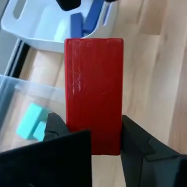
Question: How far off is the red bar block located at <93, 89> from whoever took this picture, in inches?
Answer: Approx. 3.4 inches

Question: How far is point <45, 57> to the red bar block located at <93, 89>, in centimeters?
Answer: Approx. 30.9 centimeters

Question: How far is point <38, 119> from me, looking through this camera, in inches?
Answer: Approx. 11.6 inches

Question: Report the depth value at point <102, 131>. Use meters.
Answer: Approx. 0.089 meters

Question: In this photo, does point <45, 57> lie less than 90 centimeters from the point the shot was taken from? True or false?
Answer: True

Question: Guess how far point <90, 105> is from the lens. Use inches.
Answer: Approx. 3.4 inches

